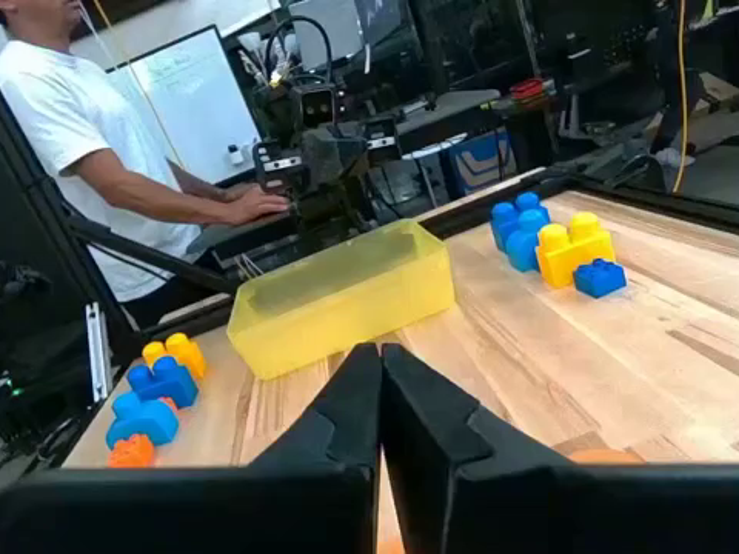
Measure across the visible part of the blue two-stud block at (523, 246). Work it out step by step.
True size ≈ 6.6 cm
Opposite edges: (519, 269), (531, 210)
Size in the image = √((531 - 519)² + (269 - 210)²) = 60 px
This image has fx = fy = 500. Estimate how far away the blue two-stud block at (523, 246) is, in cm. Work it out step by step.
Depth = focal length × true size / size in the image = 500 × 6.6 / 60 = 55.0 cm
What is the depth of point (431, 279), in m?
0.531
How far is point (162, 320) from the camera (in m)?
0.874
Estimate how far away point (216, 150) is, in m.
2.773
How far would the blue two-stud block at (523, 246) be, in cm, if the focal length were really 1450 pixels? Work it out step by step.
Depth = focal length × true size / size in the image = 1450 × 6.6 / 60 = 159.5 cm
